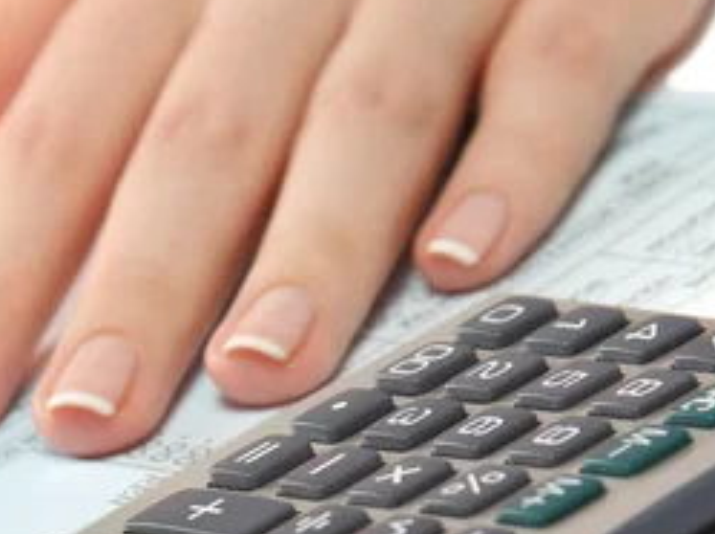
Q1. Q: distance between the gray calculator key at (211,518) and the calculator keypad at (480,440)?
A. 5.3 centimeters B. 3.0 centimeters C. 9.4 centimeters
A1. B

